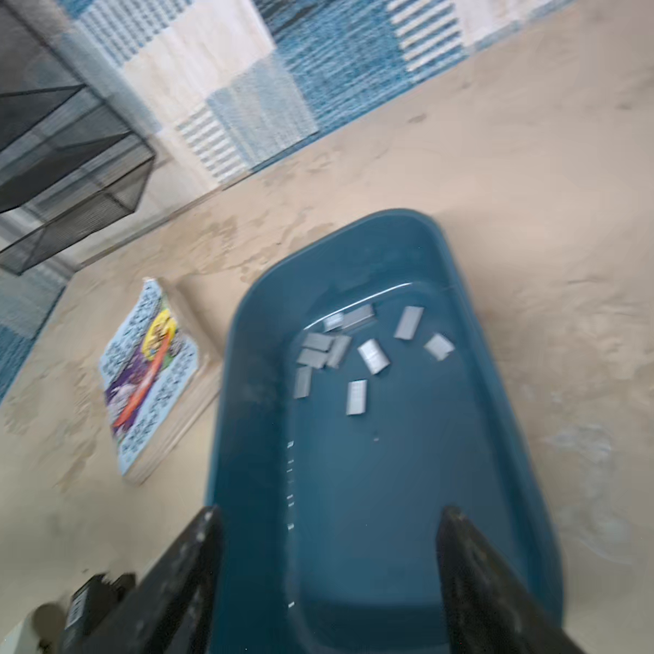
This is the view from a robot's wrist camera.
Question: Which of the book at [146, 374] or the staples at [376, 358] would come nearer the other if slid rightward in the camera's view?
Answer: the book

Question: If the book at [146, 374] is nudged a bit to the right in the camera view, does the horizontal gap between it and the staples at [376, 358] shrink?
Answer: yes

